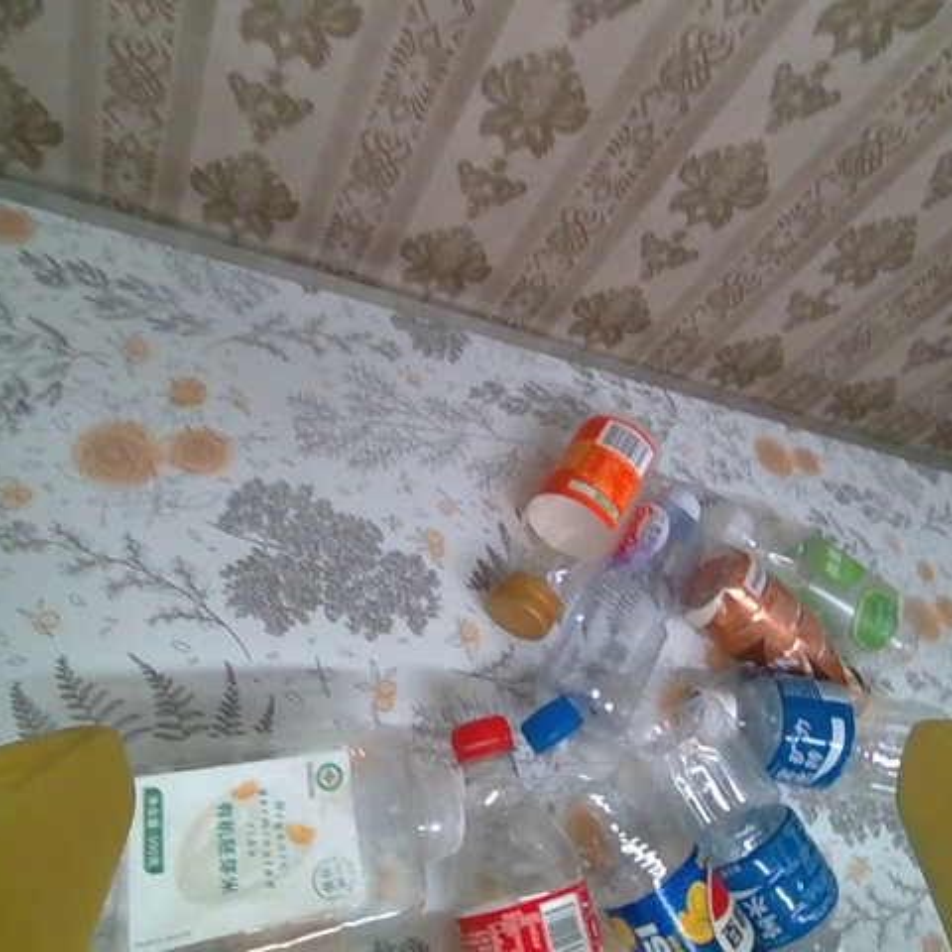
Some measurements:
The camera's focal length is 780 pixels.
**Question:** In a selfie-style mirrored version of this photo, is the copper-tinted bottle located at (760,615) on the right side?
**Answer:** no

**Question:** If every pixel's y is replaced by the image height minus y, which side of the copper-tinted bottle located at (760,615) does the squarish white-label bottle located at (264,843) land on, left or right?
**Answer:** left

**Question:** With the origin at the red cap located at (482,738) and x increasing to the left in the image, is the squarish white-label bottle located at (264,843)'s x coordinate positive or negative?
**Answer:** positive

**Question:** Is `depth(the squarish white-label bottle located at (264,843)) - depth(the copper-tinted bottle located at (760,615))` positive or negative?
**Answer:** negative

**Question:** Coming at the blue-label bottle located at (790,734) from the side opposite the red cap located at (482,738): is that the left or right in the camera image?
**Answer:** right

